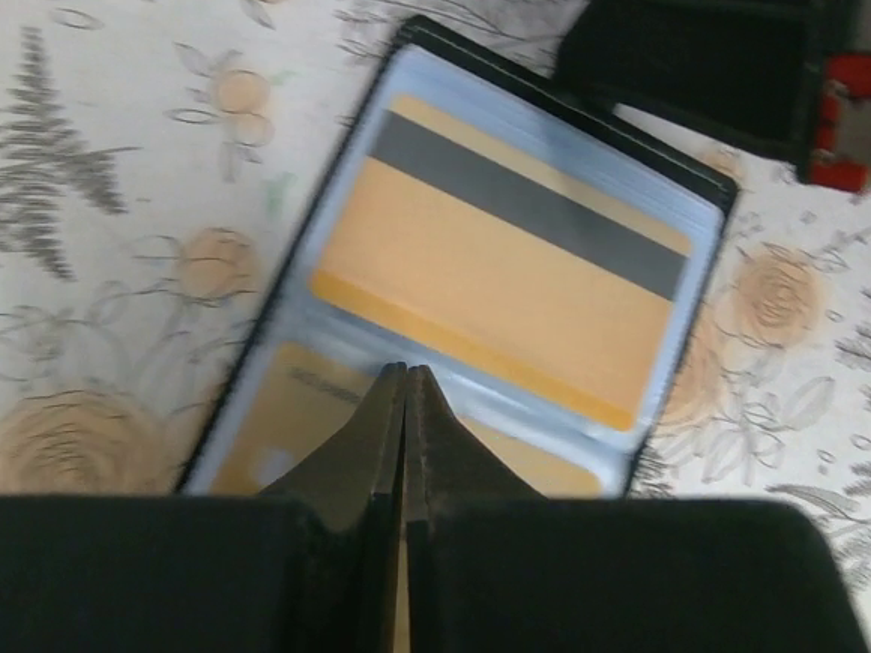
length the tan credit card at (487, 255) please
A) 88 mm B) 48 mm
A
Tell me how wide the tan credit card at (487, 255) is.
A) 31 mm B) 18 mm C) 54 mm
C
Say the depth of the tan credit card at (487, 255).
A) 157 mm B) 85 mm C) 25 mm D) 46 mm
A
